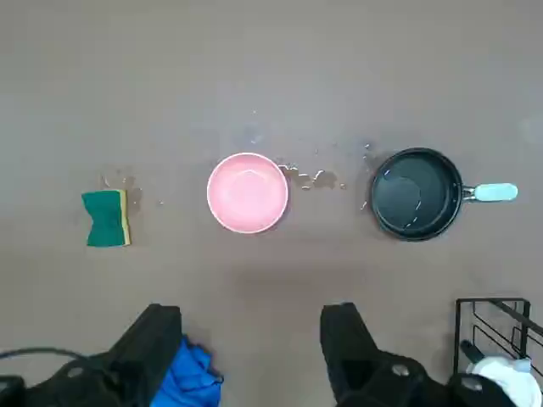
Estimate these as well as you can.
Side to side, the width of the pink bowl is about 136 millimeters.
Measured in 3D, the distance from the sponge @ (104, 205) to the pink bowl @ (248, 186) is 256 millimeters.
